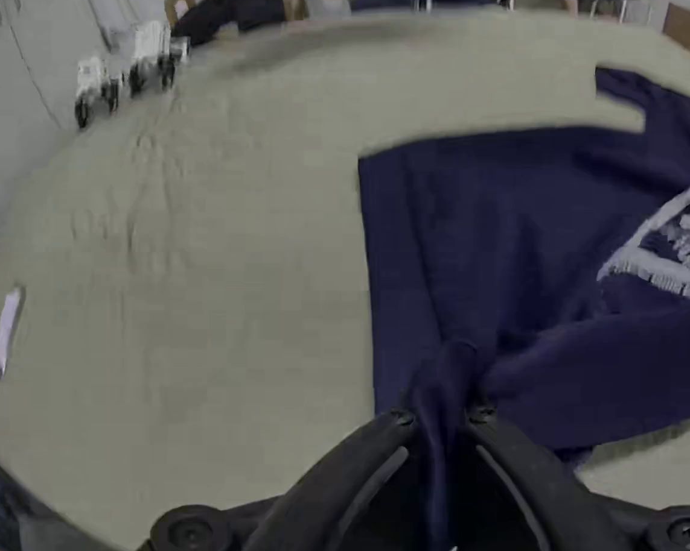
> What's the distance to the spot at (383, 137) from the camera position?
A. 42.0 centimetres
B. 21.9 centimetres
A
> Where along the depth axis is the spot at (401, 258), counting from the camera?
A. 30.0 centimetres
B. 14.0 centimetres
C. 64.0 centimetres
A
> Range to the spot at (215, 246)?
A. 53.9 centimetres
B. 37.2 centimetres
B
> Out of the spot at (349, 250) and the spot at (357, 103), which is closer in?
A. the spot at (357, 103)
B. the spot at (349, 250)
B
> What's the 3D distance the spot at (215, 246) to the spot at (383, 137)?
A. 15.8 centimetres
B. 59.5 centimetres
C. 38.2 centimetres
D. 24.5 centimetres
D
